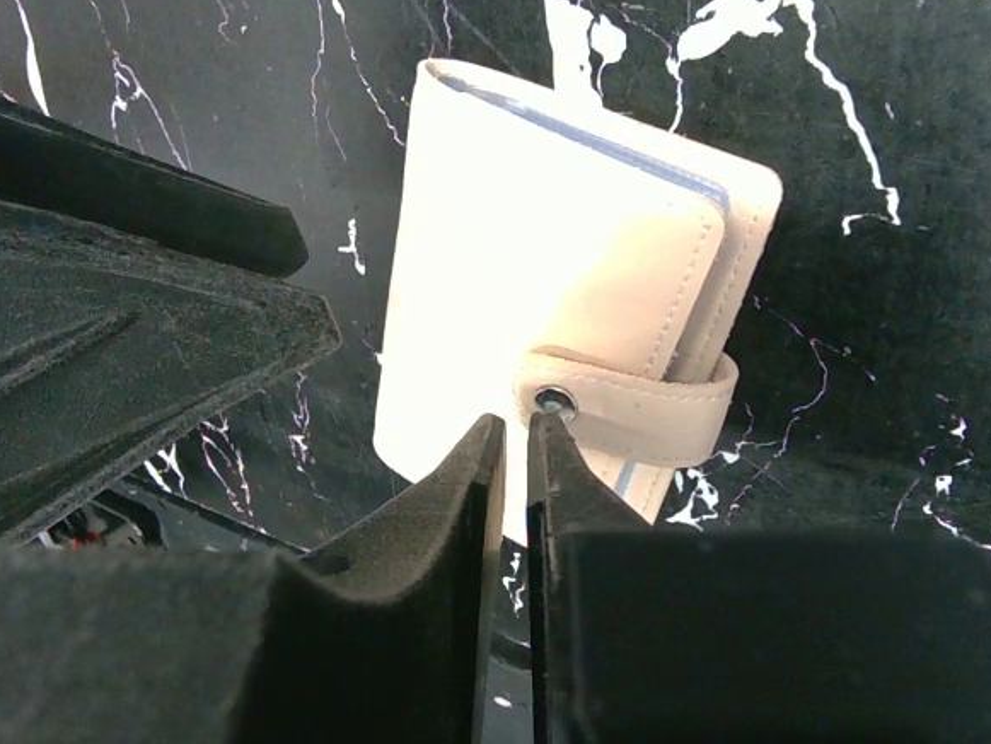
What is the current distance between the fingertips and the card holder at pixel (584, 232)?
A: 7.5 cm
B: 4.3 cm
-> B
